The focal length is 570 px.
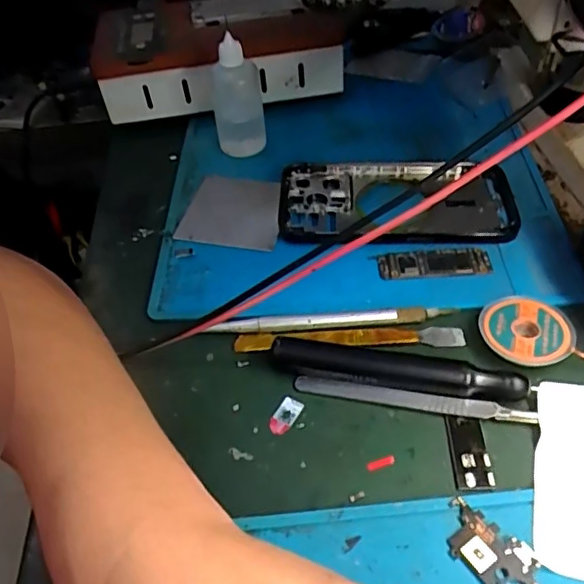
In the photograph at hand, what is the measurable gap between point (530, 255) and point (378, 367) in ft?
0.409

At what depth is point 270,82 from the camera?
43.1cm

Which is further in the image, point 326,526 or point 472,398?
point 472,398

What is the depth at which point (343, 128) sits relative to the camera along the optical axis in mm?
438

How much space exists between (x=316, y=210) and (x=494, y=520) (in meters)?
0.208

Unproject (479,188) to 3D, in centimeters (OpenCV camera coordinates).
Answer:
(12.2, -6.7, 36.9)

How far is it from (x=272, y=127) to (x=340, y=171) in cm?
8.3

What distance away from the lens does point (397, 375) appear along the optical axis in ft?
0.916

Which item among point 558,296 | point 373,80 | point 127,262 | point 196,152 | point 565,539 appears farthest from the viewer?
point 373,80

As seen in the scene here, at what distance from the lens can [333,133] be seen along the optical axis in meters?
0.437

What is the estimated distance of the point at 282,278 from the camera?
27.4cm

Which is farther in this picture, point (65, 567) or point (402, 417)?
point (402, 417)

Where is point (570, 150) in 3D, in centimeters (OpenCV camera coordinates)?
(18.1, -9.2, 36.9)

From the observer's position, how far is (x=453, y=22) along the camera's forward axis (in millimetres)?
505

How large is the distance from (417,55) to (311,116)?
4.95 inches

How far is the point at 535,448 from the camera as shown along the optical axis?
0.255 metres

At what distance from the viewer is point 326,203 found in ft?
1.200

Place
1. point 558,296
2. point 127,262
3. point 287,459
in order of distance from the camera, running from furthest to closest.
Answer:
point 127,262
point 558,296
point 287,459

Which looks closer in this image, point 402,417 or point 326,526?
point 326,526

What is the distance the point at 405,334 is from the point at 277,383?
2.86 inches

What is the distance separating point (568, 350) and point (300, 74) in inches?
10.88

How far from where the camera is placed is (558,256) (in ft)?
1.079

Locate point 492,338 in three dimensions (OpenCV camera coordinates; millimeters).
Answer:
(101, 23, 286)
